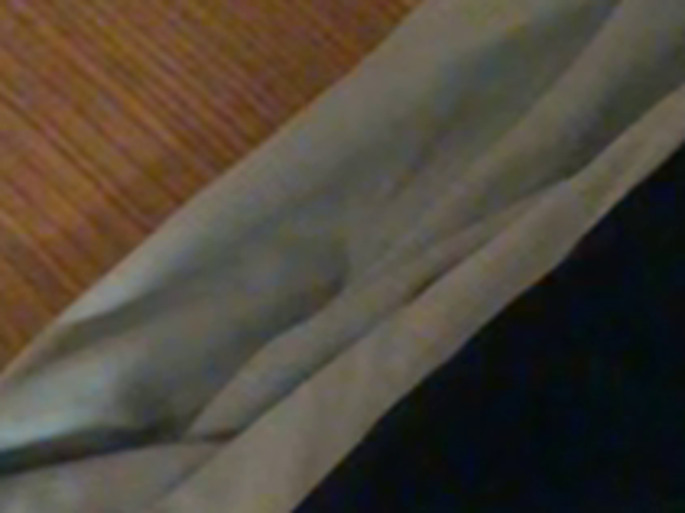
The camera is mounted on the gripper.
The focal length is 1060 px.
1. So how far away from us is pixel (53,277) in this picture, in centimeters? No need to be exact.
Roughly 22 centimeters from the viewpoint.
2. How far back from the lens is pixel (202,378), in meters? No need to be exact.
Roughly 0.20 meters from the viewpoint.
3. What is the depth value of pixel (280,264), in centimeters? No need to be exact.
Roughly 20 centimeters from the viewpoint.
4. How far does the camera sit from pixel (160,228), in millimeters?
Depth: 205 millimeters.
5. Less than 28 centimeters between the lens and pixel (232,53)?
Yes
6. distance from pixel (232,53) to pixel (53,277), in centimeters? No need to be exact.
It comes to 6 centimeters.
